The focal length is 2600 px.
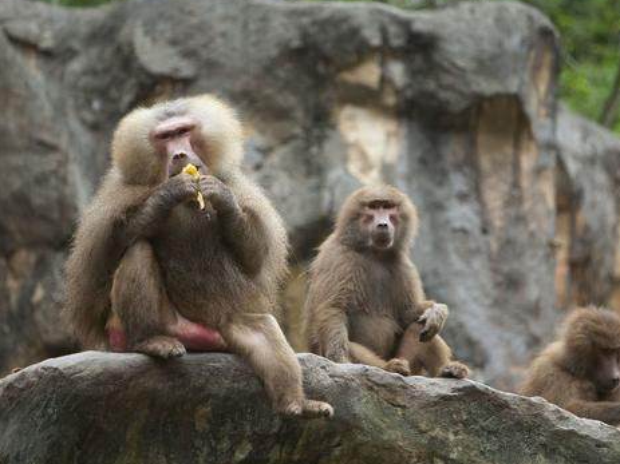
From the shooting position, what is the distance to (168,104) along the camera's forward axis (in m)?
12.1

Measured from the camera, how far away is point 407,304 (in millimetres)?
15317

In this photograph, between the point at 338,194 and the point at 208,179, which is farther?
the point at 338,194

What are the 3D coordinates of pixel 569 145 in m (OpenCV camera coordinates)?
(2.31, -0.77, 23.17)

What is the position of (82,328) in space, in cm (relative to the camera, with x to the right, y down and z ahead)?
(-103, 44, 1175)

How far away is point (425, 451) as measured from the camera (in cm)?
1188

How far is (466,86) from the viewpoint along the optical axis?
66.8ft

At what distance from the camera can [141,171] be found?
11.7 metres

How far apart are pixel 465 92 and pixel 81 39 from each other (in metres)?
3.24

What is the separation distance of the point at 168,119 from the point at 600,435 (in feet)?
8.31

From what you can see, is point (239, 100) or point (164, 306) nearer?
point (164, 306)

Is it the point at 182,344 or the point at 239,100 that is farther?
the point at 239,100

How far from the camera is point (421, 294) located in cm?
1548

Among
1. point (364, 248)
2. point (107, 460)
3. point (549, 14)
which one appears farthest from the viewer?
point (549, 14)

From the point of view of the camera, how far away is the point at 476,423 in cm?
1208

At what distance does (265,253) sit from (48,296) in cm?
848

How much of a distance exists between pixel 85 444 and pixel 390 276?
17.0 ft

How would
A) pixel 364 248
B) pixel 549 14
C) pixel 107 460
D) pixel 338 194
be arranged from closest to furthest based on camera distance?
pixel 107 460 < pixel 364 248 < pixel 338 194 < pixel 549 14

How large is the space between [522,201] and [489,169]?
380mm

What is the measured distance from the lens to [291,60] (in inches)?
802

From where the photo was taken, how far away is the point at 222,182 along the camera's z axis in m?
11.4

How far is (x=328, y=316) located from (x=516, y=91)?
20.0 feet

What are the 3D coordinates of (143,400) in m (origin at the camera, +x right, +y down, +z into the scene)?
(-0.69, 0.70, 10.75)
